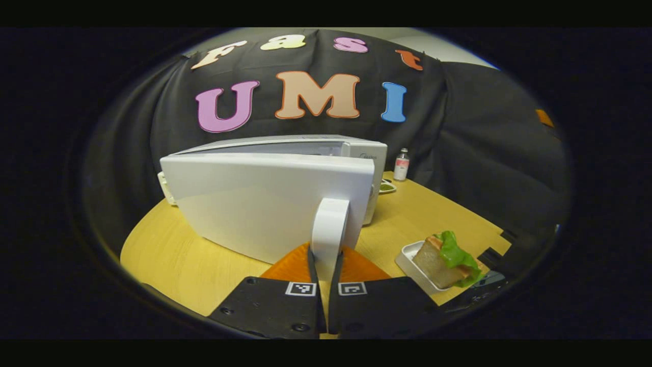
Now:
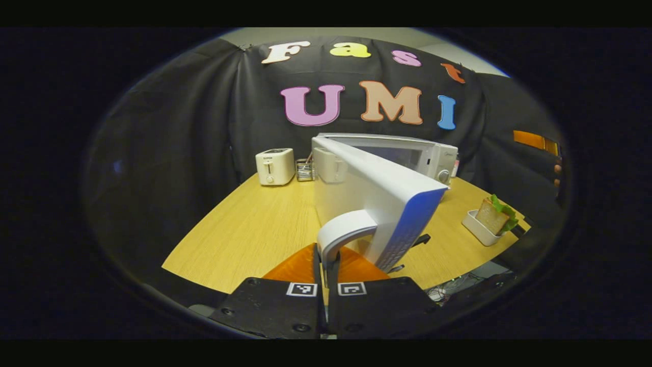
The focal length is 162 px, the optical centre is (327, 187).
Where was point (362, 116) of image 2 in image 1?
[277, 114]
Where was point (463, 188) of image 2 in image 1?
[413, 195]
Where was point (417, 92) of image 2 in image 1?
[354, 79]
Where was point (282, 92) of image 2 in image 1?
[197, 96]
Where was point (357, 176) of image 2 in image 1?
moved
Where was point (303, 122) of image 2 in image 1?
[214, 128]
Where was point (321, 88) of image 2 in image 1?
[234, 87]
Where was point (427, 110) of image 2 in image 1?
[367, 101]
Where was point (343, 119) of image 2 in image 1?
[257, 120]
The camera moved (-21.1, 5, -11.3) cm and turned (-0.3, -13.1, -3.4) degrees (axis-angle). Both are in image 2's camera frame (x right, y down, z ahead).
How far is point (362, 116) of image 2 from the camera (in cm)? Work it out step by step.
Match in image 1: (277, 114)
Lens distortion: too large to triangulate
Depth: about 71.0 cm
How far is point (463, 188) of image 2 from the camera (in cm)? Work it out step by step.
Match in image 1: (413, 195)
Lens distortion: too large to triangulate
Depth: about 56.9 cm
